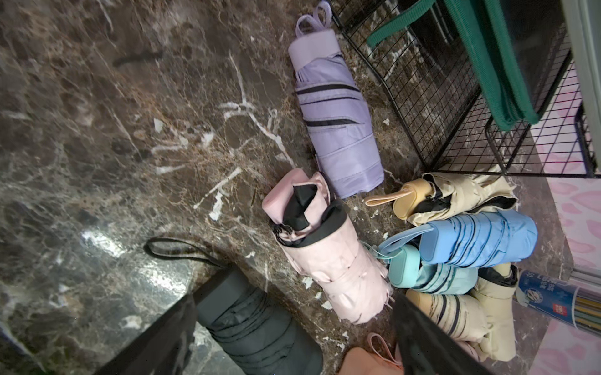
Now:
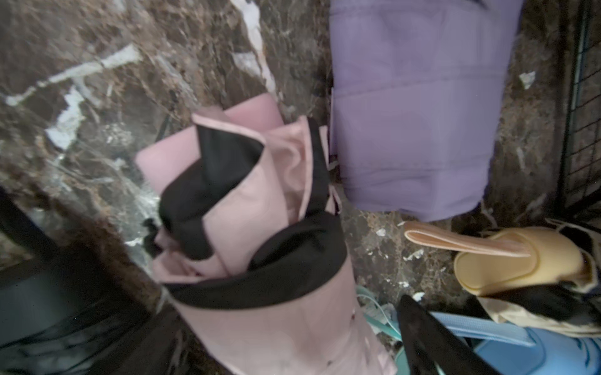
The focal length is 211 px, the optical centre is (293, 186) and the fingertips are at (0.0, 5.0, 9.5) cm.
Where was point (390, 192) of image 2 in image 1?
[351, 187]
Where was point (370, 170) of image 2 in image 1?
[341, 182]
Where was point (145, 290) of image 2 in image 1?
[258, 281]
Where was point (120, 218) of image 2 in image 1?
[242, 244]
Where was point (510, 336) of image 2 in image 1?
[424, 229]
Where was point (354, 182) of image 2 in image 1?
[336, 188]
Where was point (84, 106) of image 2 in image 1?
[222, 198]
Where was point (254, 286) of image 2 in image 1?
[324, 228]
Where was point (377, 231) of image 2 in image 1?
[354, 208]
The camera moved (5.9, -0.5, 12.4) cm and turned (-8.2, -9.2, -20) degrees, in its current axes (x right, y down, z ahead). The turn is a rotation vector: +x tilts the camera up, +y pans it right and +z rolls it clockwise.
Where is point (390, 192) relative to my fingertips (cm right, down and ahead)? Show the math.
Same point in image 1: (351, 187)
Lens distortion: small
With the camera's turn undone = (351, 187) rotated by (8.2, 9.2, 20) degrees = (390, 184)
Disparity in y = 184 - 192 = -8 px, too small to triangulate
Estimated depth ~ 8.4 cm
Right of the camera = (x - centre x) * depth / focal length = (390 - 293) * 8.4 / 211 = 3.9 cm
Down from the camera = (y - centre y) * depth / focal length = (192 - 186) * 8.4 / 211 = 0.2 cm
Offset = (right, down, depth) - fingertips = (3.9, 0.2, 8.4) - (0.0, 5.0, 9.5) = (3.9, -4.8, -1.1) cm
Would closing now pinch that exact spot? no
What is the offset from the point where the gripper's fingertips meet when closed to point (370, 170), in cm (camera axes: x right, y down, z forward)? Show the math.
Same point in image 1: (341, 182)
Lens distortion: small, but non-square pixels can throw off triangulation
Estimated depth ~ 8.5 cm
Right of the camera = (x - centre x) * depth / focal length = (370 - 293) * 8.5 / 211 = 3.1 cm
Down from the camera = (y - centre y) * depth / focal length = (170 - 186) * 8.5 / 211 = -0.6 cm
Offset = (right, down, depth) - fingertips = (3.1, -0.6, 8.5) - (0.0, 5.0, 9.5) = (3.1, -5.6, -1.0) cm
Would closing now pinch that exact spot? no
